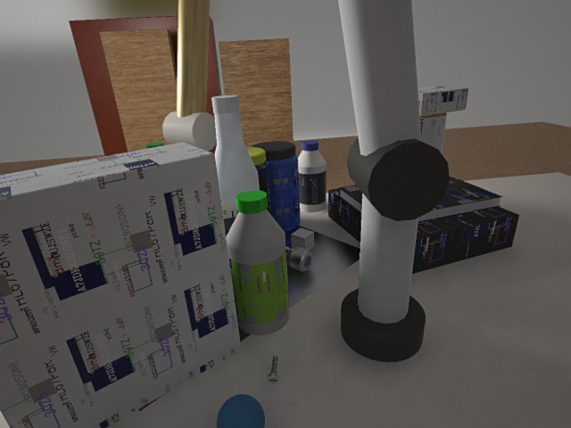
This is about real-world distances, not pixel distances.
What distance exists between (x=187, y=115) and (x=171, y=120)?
29 millimetres

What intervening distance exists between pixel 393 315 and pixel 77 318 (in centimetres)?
26.0

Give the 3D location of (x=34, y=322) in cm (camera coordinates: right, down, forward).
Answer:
(-16.4, 7.1, 22.7)

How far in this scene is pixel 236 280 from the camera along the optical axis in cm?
35.1

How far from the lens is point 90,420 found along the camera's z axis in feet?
0.893

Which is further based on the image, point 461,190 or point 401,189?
point 461,190

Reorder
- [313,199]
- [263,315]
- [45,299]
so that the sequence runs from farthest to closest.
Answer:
[313,199] → [263,315] → [45,299]

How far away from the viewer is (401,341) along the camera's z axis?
1.033ft

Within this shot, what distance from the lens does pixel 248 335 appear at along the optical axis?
370 mm

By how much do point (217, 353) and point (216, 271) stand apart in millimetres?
88

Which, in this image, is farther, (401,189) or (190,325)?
(190,325)

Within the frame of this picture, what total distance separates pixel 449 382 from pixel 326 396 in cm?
11.0

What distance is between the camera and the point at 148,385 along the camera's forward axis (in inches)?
11.64

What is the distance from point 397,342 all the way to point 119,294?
0.782 feet

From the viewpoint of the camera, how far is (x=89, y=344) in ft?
0.833

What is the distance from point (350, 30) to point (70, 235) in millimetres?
231

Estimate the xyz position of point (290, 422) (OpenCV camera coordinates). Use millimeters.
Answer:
(4, 168, 280)

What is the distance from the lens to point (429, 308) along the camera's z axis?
1.299 feet

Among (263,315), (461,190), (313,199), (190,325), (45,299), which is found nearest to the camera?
(45,299)

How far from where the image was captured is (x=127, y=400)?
0.942 feet

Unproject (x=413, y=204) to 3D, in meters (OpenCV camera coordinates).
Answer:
(0.099, -0.007, 0.268)

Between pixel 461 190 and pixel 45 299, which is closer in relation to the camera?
pixel 45 299

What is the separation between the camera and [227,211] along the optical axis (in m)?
0.426
